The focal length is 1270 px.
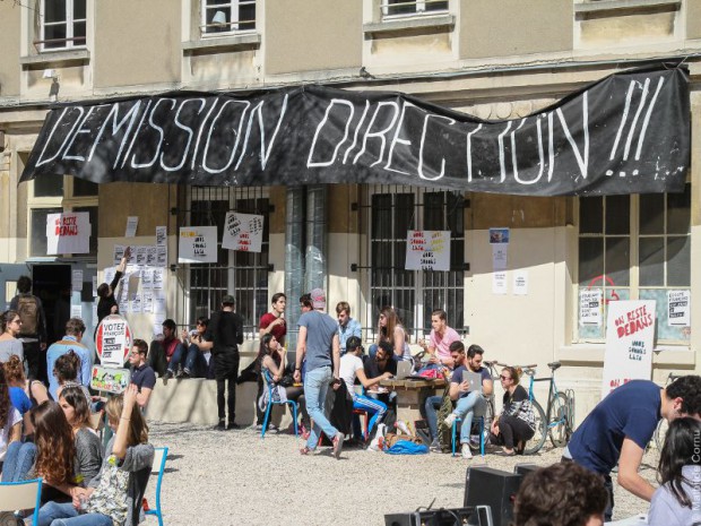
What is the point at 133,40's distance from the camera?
61.7 feet

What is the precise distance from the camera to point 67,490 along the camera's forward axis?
8.61m

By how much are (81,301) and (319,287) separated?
14.7 ft

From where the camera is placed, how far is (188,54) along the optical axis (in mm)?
18391

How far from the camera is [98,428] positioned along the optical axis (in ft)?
38.5

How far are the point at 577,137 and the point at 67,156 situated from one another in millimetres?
7501

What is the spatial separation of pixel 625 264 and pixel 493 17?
11.5 feet

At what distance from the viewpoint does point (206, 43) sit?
1814cm

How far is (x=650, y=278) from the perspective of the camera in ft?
50.4

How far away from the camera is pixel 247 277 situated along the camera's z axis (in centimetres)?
1831

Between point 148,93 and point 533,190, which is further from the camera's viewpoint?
point 148,93

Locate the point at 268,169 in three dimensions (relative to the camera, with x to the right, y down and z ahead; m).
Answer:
(-1.07, -1.23, 16.62)

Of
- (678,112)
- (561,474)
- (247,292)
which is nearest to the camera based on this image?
(561,474)

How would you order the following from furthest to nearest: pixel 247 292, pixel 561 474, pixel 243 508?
pixel 247 292, pixel 243 508, pixel 561 474

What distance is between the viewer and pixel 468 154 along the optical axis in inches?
612

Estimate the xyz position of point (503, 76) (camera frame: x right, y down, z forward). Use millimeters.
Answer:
(1912, -2328, 15891)

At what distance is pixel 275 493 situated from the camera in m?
12.0

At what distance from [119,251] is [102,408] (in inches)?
266

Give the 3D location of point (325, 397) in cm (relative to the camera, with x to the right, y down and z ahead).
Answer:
(-29, 155, 1468)

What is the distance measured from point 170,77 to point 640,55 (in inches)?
275

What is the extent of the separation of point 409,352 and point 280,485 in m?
4.27

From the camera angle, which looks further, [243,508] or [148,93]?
[148,93]

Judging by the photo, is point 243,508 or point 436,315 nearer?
point 243,508
